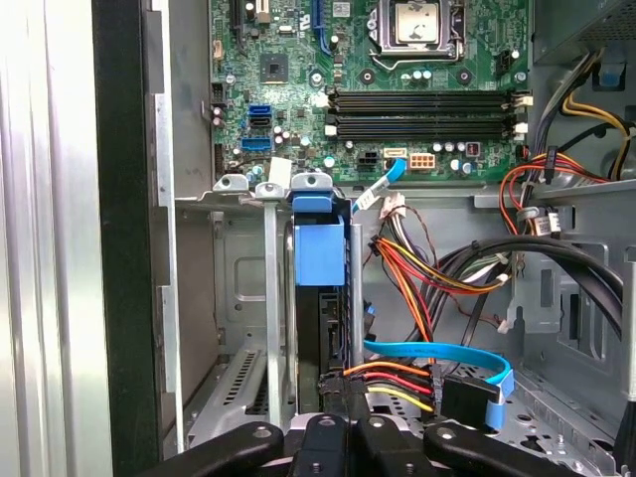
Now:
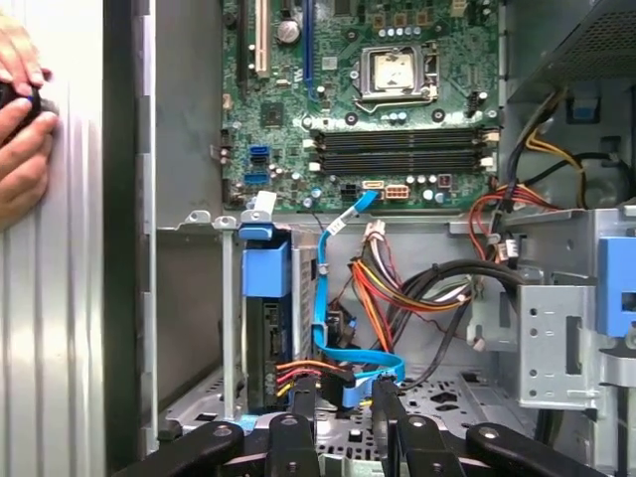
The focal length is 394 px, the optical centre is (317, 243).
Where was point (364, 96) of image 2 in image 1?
[383, 51]
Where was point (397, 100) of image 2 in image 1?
[421, 57]
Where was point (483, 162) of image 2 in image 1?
[517, 129]
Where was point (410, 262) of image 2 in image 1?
[431, 240]
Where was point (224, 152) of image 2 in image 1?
[217, 111]
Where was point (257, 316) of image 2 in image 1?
[312, 310]
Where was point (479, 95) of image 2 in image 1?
[511, 55]
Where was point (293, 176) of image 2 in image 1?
[302, 142]
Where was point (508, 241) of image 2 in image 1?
[551, 215]
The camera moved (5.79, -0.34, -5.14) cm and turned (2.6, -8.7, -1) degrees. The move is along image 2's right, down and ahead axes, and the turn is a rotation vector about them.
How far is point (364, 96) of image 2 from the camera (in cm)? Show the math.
Same point in image 1: (383, 51)
Lens distortion: small
Corrected for the turn = (383, 51) rotated by (-2.6, 8.7, 1) degrees = (448, 68)
Disparity in x = 448 - 364 = 84 px
Pixels from centre = 448 - 317 = 131 px
Depth = (focal length * move right - pixels from centre * move ahead) / disparity = (394 * 5.79 - 131 * (-5.14)) / 84 = (2281.26 - (-673.34)) / 84 = 2954.6 / 84 = 35.2 cm
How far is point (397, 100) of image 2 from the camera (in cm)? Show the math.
Same point in image 1: (421, 57)
Lens distortion: small
Corrected for the turn = (421, 57) rotated by (-2.6, 8.7, 1) degrees = (489, 72)
Disparity in x = 489 - 397 = 92 px
Pixels from centre = 489 - 317 = 172 px
Depth = (focal length * move right - pixels from centre * move ahead) / disparity = (394 * 5.79 - 172 * (-5.14)) / 92 = (2281.26 - (-884.08)) / 92 = 3165.34 / 92 = 34.4 cm
